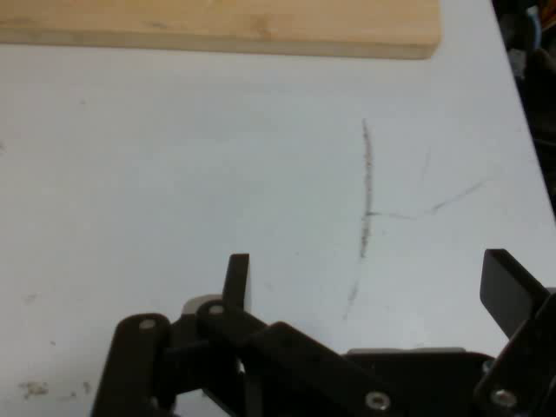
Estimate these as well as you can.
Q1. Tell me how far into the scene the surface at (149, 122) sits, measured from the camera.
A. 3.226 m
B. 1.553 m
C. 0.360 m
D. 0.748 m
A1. C.

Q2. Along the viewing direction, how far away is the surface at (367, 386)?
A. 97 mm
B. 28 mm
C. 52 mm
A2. A.

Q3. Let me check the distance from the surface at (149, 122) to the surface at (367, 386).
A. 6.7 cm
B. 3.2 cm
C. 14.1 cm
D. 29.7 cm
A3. D.

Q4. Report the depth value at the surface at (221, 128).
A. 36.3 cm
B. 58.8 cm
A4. A.

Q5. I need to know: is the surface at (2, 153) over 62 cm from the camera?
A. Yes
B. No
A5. B.

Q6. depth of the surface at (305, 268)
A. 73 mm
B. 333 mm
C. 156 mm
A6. B.

